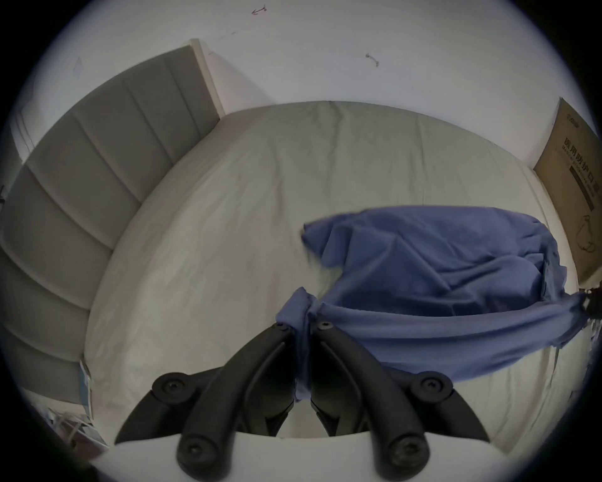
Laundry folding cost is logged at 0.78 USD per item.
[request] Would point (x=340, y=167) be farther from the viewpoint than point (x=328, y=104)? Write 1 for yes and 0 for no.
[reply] 0
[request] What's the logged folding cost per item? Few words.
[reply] 0.78 USD per item
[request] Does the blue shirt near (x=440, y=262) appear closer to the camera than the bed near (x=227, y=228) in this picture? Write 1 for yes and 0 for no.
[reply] 1
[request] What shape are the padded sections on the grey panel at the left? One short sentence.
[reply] They are long strips separated by seams.
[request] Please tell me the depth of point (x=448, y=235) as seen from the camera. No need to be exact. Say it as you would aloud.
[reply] Seven inches
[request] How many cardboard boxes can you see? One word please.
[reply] One
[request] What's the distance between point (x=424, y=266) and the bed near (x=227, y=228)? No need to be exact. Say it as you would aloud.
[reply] Ten inches
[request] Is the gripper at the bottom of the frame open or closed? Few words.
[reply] Closed, pinching fabric
